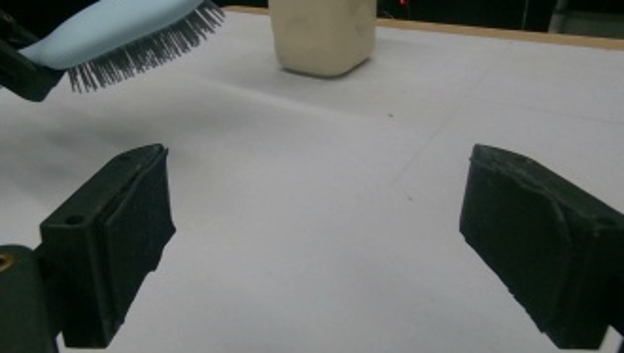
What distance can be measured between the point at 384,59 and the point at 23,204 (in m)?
0.330

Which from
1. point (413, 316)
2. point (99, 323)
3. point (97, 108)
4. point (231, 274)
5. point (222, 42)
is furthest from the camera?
point (222, 42)

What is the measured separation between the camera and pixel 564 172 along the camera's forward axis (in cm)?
24.6

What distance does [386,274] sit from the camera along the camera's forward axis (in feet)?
0.632

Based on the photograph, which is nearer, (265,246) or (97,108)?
(265,246)

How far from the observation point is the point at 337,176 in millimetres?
257

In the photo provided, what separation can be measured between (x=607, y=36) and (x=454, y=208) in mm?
1571

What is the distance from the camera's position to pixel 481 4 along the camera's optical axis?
156.4 cm

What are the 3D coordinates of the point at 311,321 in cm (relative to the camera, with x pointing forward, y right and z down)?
(17.4, -0.1, 6.1)

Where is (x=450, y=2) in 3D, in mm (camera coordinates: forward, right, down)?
(1649, 553, -696)

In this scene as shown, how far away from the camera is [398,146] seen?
280 millimetres

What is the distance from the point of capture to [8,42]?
255mm

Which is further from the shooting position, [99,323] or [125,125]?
[125,125]

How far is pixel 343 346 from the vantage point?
0.542ft

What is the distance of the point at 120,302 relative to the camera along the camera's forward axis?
0.234 feet

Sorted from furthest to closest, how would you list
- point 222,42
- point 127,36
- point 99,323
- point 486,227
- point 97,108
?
point 222,42
point 97,108
point 127,36
point 486,227
point 99,323

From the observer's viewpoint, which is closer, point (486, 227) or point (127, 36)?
point (486, 227)

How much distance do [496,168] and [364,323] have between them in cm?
10.5

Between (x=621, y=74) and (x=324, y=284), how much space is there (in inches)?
12.51

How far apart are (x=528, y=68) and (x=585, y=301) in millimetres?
347

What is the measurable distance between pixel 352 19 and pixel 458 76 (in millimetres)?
105

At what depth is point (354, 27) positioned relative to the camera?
1.171 ft

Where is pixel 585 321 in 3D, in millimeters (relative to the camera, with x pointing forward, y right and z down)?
(75, 47, 25)
